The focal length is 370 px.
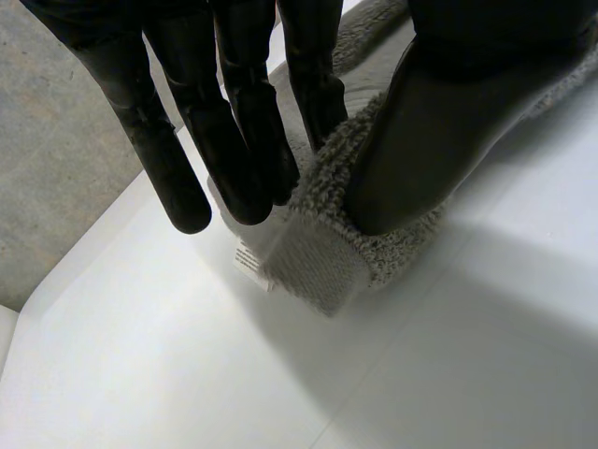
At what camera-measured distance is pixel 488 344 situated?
0.132 metres

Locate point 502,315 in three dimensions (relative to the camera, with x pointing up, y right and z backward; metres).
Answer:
(-0.033, 0.075, -0.135)

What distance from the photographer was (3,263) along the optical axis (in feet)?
1.706

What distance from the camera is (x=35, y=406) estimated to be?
0.316 m

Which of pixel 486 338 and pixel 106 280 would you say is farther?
pixel 106 280

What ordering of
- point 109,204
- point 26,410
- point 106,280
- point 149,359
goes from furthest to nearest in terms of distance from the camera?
1. point 109,204
2. point 106,280
3. point 26,410
4. point 149,359

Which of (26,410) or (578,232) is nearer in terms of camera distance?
(578,232)

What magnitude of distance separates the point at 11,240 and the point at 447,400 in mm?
606

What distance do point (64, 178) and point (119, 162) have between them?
7.8 cm

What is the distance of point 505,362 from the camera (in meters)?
0.126

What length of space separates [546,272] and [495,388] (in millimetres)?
47

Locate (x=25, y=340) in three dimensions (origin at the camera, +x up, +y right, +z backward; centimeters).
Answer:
(-13.5, -32.7, -43.3)

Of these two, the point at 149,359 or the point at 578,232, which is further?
the point at 149,359

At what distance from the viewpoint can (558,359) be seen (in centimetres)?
11.8

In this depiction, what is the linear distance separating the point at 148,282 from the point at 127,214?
0.648 feet

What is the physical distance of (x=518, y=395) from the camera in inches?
4.65

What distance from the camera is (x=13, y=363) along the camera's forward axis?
413 mm

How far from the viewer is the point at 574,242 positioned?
136mm

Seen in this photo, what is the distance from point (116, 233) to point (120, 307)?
6.46 inches

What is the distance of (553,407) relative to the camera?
0.112 metres

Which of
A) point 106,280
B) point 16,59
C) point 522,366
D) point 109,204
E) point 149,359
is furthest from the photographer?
point 109,204

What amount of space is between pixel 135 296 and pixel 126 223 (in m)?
0.173

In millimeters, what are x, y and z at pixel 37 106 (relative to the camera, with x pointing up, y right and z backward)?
(163, -353, -489)
